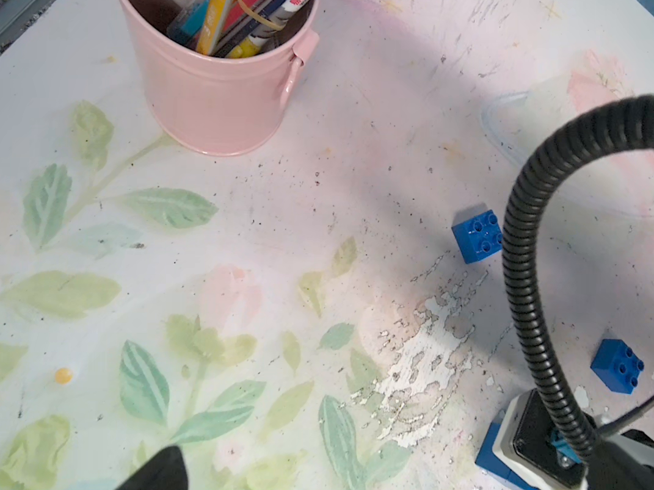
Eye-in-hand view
> Turn this photo upside down. Is the small blue brick at (618, 365) then to the right or left of the gripper? Answer in JSON.
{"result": "left"}
> If the goal is to get the small blue brick at (618, 365) nearer the photo's vertical midline, should I tap its left or right side? Answer in JSON.
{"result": "right"}
